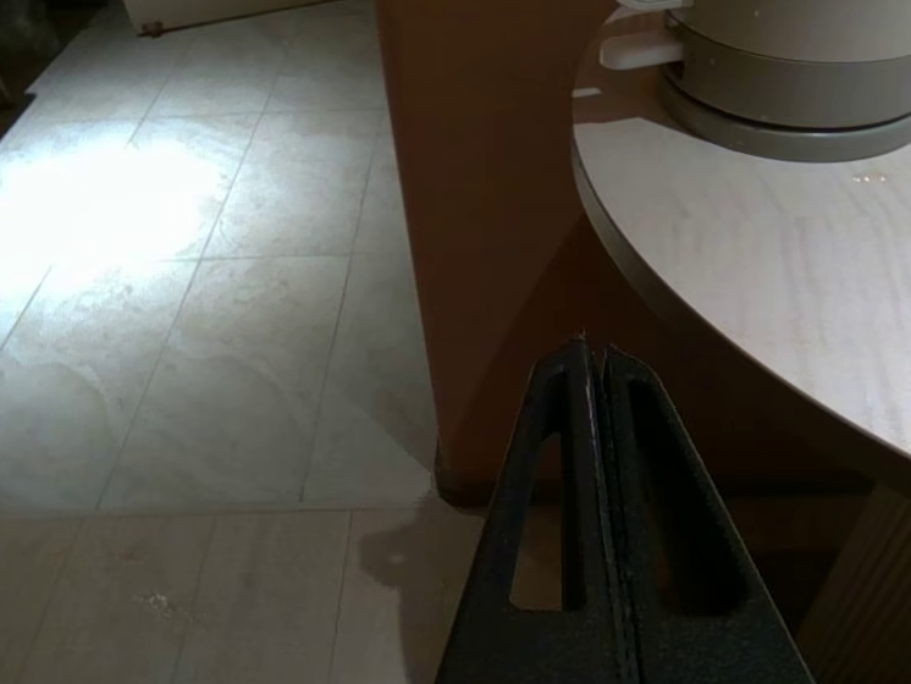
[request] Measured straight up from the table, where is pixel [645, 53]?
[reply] Approximately 1.4 inches.
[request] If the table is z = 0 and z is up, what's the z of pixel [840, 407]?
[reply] Approximately 0.0 inches.
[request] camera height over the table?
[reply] Approximately 8.1 inches.
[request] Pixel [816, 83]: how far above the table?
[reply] Approximately 1.4 inches.
